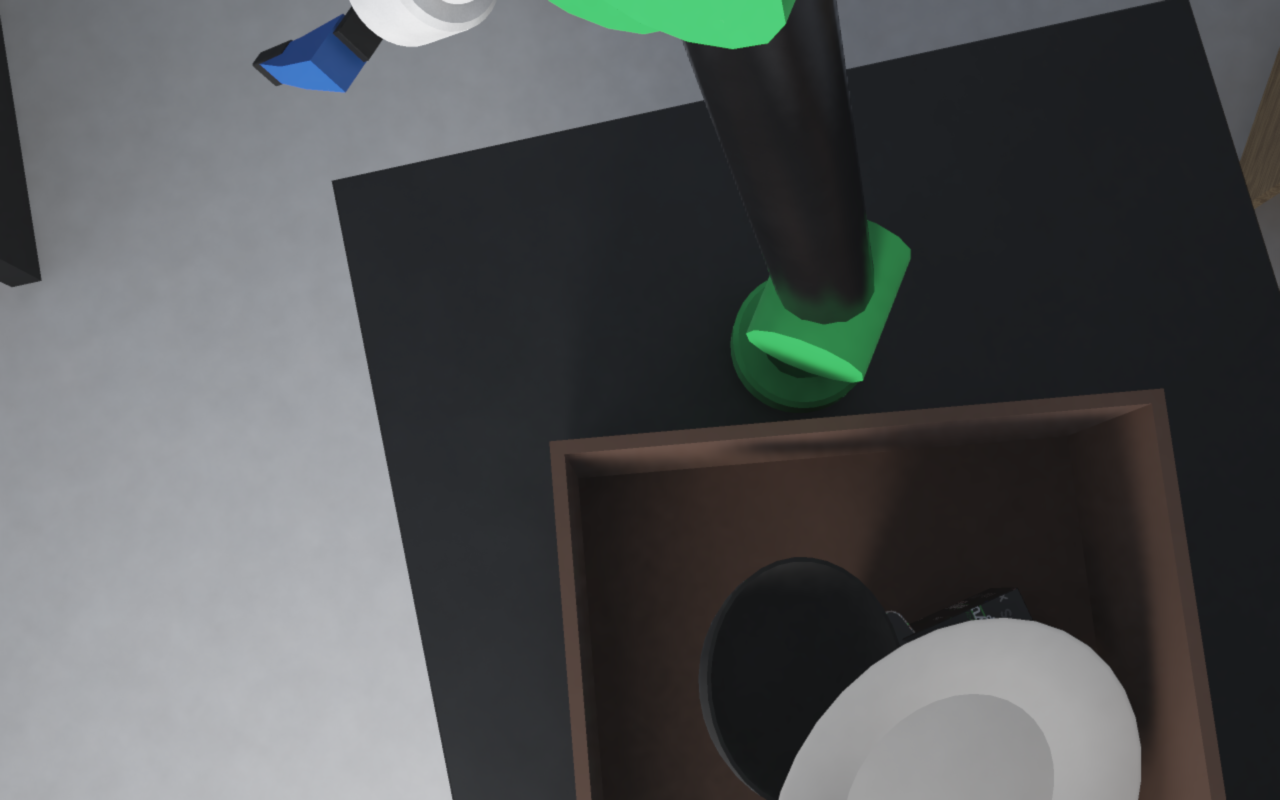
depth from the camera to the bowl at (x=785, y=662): 34.1 in
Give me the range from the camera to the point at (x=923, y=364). 39.4 in
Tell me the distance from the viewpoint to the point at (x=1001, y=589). 36.5 in
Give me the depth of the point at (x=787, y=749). 33.4 in
